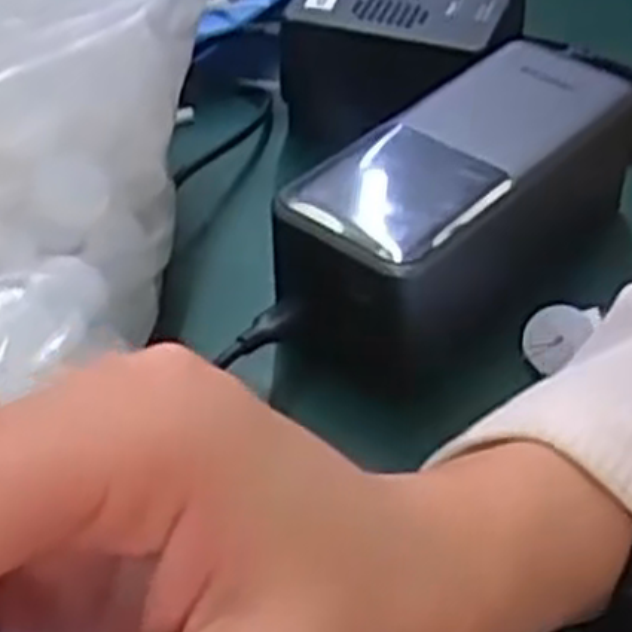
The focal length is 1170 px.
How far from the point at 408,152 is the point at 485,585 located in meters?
0.178

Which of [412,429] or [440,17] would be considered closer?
[412,429]

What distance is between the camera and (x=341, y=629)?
0.169 m

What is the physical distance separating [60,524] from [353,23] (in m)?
0.294

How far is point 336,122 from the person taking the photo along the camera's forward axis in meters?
0.447

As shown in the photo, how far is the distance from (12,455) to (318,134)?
1.025 ft

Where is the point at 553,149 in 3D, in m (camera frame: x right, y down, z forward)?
(0.073, -0.051, 0.356)

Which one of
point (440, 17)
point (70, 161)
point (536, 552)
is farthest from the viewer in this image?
point (440, 17)

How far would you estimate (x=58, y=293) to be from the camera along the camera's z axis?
0.300 m

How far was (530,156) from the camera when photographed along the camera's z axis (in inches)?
13.88

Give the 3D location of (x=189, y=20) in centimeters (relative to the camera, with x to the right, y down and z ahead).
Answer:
(-3.9, -9.2, 36.9)

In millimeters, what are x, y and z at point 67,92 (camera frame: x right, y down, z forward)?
(-68, -61, 327)

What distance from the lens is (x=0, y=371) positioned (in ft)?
0.905

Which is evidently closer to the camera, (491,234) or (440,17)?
(491,234)

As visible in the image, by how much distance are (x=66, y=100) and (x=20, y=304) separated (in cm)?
6.9

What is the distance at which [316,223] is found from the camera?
33.0 centimetres

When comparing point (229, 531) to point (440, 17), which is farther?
point (440, 17)

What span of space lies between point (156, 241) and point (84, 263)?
0.120ft

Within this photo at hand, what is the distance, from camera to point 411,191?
33.4 centimetres

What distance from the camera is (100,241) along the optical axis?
12.48 inches

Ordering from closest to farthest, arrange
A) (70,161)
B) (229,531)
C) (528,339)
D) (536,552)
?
(229,531) < (536,552) < (70,161) < (528,339)

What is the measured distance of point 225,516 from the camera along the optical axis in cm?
16.7

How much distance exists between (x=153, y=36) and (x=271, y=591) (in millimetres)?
220
